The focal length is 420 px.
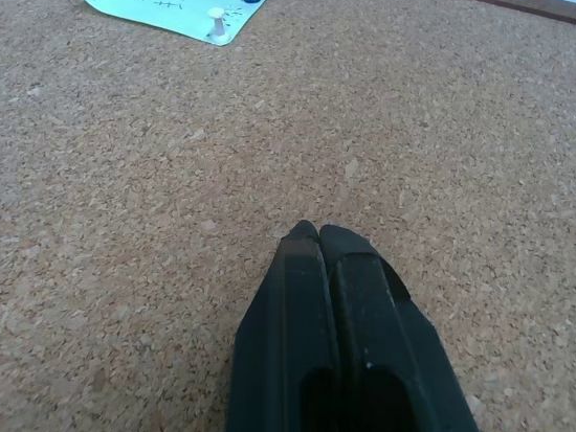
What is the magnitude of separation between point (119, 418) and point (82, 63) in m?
0.13

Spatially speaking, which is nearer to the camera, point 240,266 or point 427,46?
point 240,266

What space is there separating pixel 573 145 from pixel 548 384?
3.44 inches

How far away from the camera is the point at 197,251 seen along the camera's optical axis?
104mm

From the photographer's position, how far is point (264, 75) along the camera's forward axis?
15.1 cm

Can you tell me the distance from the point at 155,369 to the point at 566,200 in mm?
122

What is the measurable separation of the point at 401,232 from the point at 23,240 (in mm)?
98

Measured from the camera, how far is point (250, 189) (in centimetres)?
11.7

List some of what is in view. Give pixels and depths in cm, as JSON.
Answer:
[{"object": "white pushpin", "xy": [217, 21], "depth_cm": 16.1}]

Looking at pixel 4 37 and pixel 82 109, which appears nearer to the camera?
pixel 82 109

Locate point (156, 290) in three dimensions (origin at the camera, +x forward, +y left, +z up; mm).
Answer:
(97, 31, -18)

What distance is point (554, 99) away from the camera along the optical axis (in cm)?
15.3

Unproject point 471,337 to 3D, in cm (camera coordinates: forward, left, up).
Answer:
(9.5, -4.2, -2.8)

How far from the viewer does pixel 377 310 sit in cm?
6.6

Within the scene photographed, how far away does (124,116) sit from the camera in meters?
0.13

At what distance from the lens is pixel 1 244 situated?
0.334 feet

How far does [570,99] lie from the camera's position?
0.505ft

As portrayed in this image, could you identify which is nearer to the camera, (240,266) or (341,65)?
(240,266)
